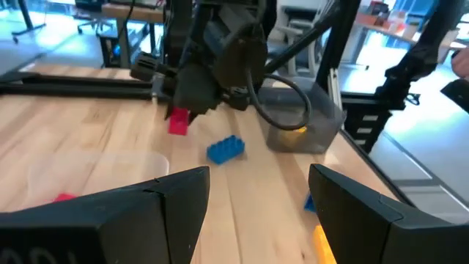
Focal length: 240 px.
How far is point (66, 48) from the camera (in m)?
2.924
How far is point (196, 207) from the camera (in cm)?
8.6
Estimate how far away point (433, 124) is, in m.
2.761
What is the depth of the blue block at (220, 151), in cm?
44.8
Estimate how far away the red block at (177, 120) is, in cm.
41.3
